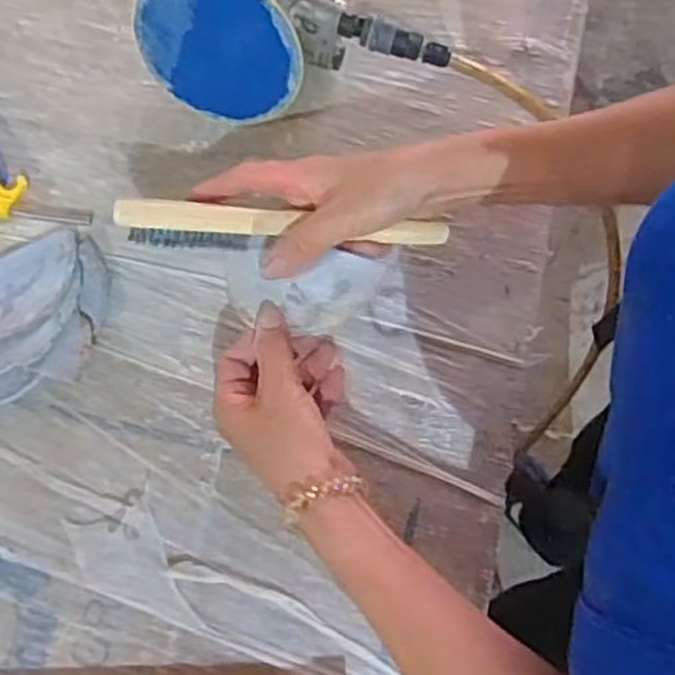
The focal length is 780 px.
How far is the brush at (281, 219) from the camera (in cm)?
47.4
